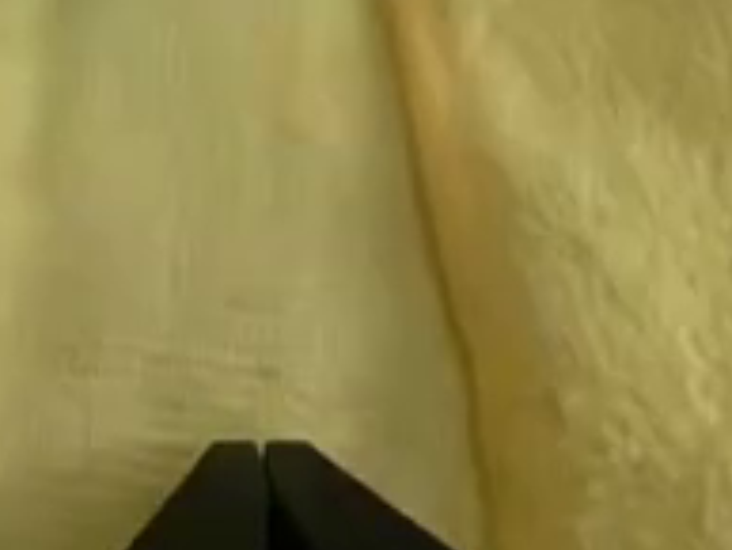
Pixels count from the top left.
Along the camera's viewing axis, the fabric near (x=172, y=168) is 12.5 cm out.
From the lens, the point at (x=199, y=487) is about 9.3 cm away.
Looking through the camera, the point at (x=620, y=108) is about 13.5 cm away.
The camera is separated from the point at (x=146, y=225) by 12.1 cm.
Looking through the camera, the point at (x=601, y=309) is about 12.2 cm away.
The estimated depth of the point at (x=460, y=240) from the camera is 12.8 cm.
